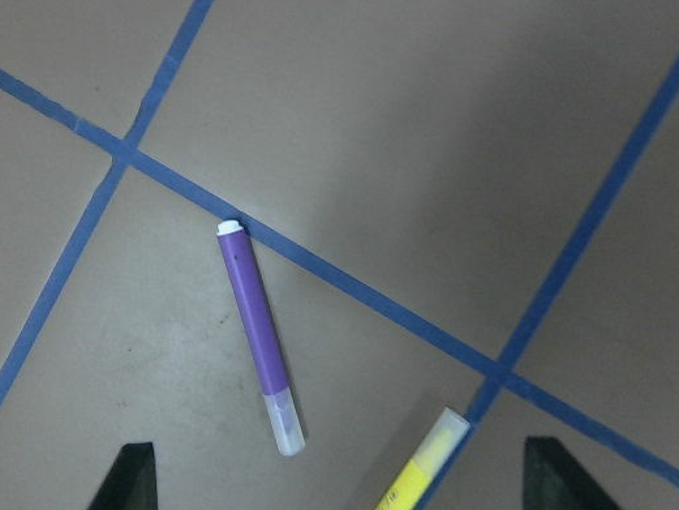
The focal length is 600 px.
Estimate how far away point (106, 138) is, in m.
0.34
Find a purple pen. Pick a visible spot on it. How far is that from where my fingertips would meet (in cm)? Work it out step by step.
Where the fingertips would meet: pixel (335, 454), depth ≈ 16.0 cm
Purple pen: pixel (257, 337), depth ≈ 33.6 cm
Ahead = object depth - fingertip depth = 33.6 - 16.0 = 17.6 cm
Right of the fingertips ≈ -3.0 cm
Down from the fingertips ≈ -0.2 cm
Total distance = √(ahead² + right² + down²) = √(17.6² + (-3.0)² + (-0.2)²) = 17.9 cm
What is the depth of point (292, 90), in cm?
33.2
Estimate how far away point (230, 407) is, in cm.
35.0
